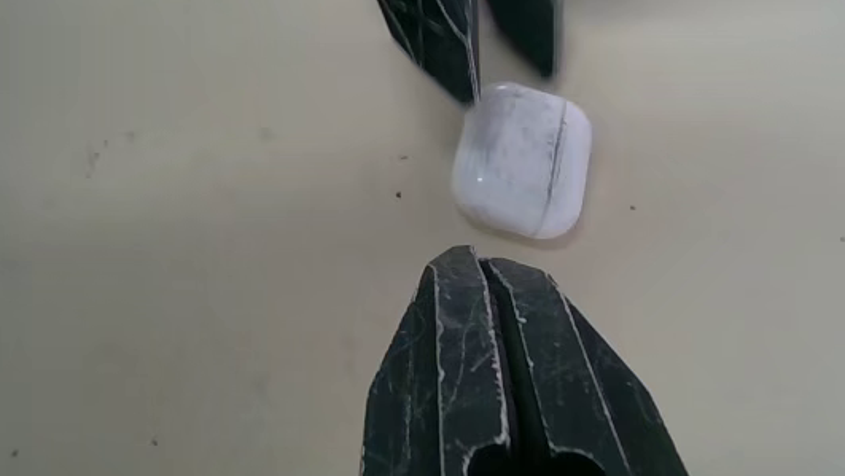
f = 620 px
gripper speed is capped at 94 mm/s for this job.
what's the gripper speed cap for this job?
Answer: the gripper speed is capped at 94 mm/s.
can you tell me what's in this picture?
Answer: a scuffed white earbud case sits on a pale, slightly speckled surface, with worn dark gripper fingers at the bottom and more dark pointed tips at the top.
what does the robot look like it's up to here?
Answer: it seems to be using its gripper to handle a small item on a flat surface.
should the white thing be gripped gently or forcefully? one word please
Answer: gently
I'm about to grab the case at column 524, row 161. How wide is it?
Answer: I'd say 45 millimetres.
